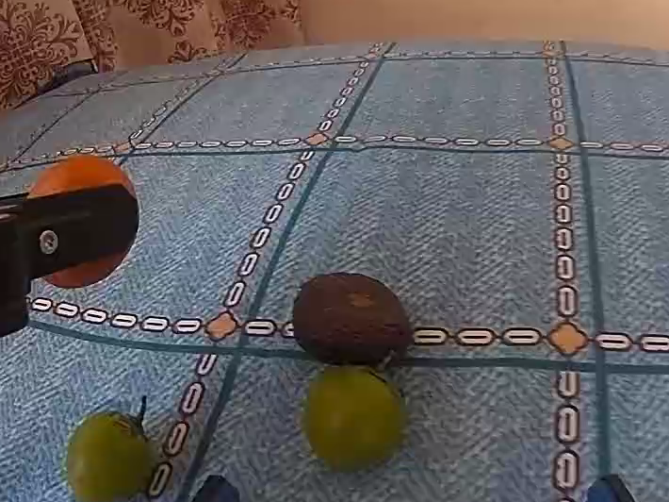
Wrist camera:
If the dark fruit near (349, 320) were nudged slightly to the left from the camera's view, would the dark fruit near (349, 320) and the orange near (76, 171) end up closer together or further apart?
Closer together
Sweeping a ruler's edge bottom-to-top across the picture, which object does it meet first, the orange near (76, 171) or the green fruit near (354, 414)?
The green fruit
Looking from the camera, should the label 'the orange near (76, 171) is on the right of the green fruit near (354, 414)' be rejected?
Yes
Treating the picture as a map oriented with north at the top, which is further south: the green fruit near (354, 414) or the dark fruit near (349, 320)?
The green fruit
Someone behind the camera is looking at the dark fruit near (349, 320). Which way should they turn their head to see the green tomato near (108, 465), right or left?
Left
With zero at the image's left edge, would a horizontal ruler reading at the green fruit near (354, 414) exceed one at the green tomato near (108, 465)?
Yes
